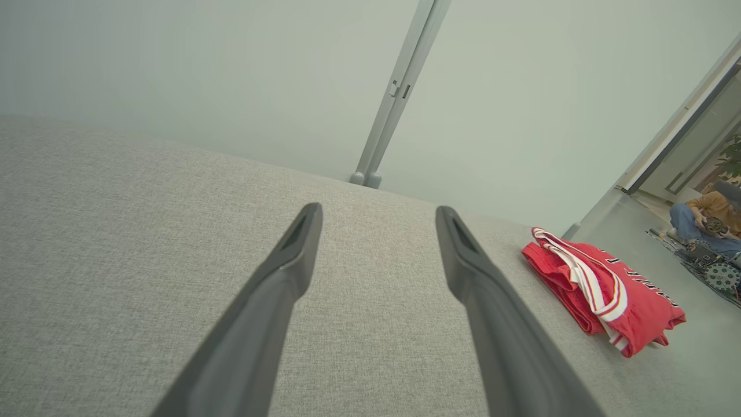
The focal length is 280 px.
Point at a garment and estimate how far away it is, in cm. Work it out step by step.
Position in the image: (607, 289)
Edge pixels: (528, 244), (667, 341)
Size in pixels = sqrt((667 - 528)**2 + (341 - 244)**2) = 169 px
Real size ~ 22.8 cm
Distance from the camera = focal length * real size / size in pixels = 280 * 22.8 / 169 = 37.8 cm
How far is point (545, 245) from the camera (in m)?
0.42
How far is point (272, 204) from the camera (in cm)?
33.1
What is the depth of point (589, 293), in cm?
36.3
